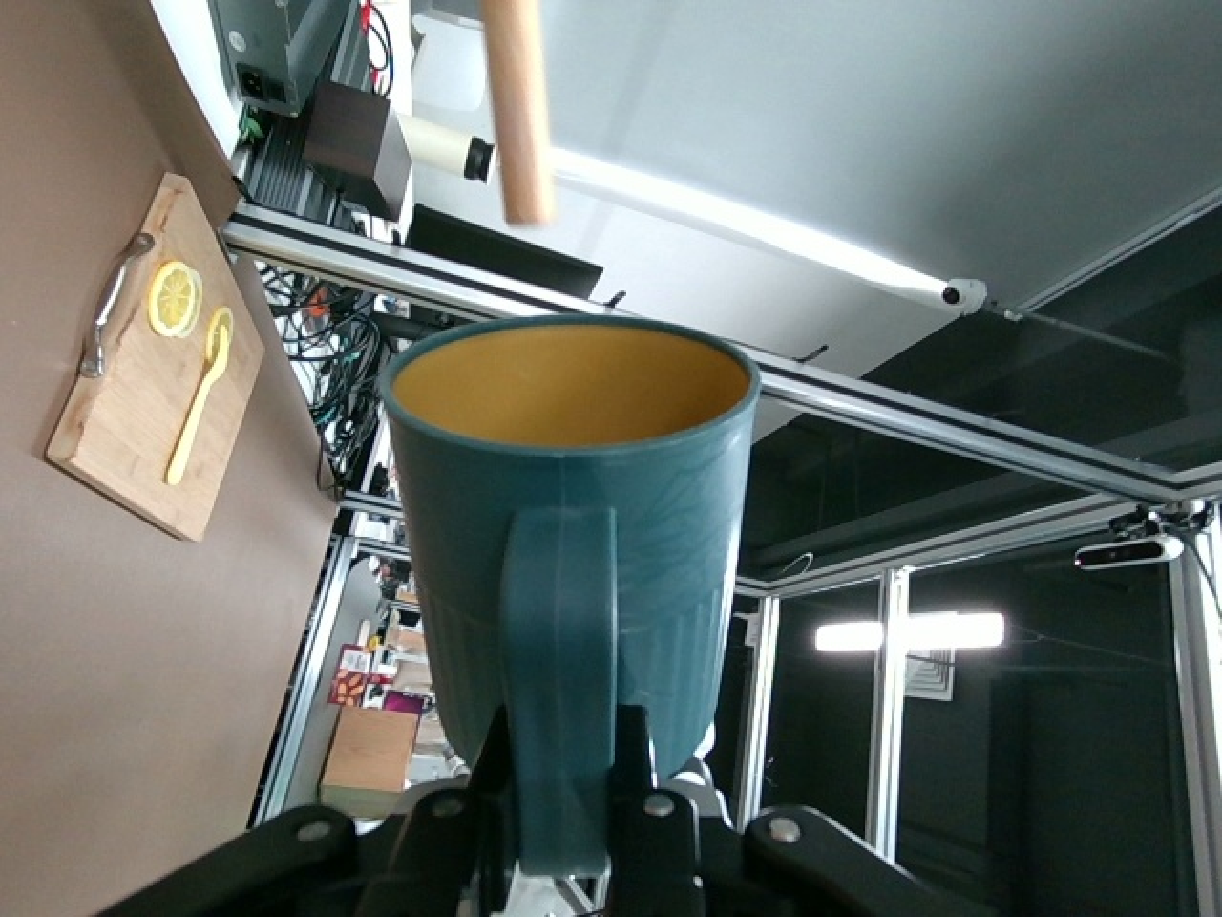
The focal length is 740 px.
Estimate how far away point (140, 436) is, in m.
0.60
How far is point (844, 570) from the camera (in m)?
1.70
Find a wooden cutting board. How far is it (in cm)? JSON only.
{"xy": [121, 425], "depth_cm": 55.9}
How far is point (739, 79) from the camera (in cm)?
261.3
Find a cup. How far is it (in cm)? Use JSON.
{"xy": [506, 449], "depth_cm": 12.4}
